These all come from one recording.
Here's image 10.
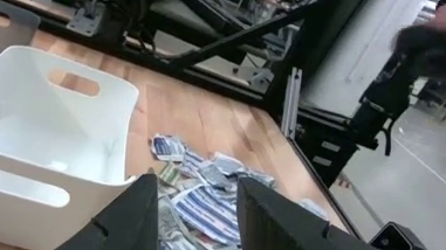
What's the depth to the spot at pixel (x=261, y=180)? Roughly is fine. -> about 492 mm
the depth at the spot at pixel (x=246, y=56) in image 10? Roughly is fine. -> about 959 mm
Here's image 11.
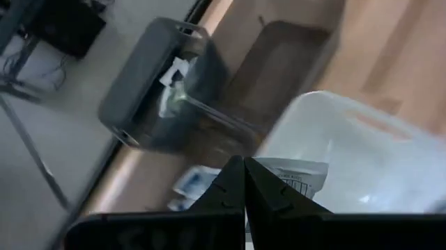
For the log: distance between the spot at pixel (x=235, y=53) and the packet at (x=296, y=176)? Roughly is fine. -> about 293 mm
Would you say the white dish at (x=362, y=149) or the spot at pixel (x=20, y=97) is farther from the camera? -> the spot at pixel (x=20, y=97)
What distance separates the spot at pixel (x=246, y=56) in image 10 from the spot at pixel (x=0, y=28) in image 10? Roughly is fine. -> about 599 mm
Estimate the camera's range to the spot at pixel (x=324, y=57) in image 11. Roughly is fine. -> about 312 mm
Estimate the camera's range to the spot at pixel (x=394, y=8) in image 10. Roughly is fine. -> about 3625 mm
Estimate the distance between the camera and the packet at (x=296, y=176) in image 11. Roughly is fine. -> about 132 mm
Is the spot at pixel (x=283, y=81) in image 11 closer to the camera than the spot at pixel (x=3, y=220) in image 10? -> no
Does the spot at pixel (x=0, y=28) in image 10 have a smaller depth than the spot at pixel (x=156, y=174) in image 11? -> no
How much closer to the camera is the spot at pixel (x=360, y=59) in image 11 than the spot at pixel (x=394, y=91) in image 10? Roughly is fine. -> 616 mm
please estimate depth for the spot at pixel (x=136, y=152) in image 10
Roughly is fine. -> about 458 mm
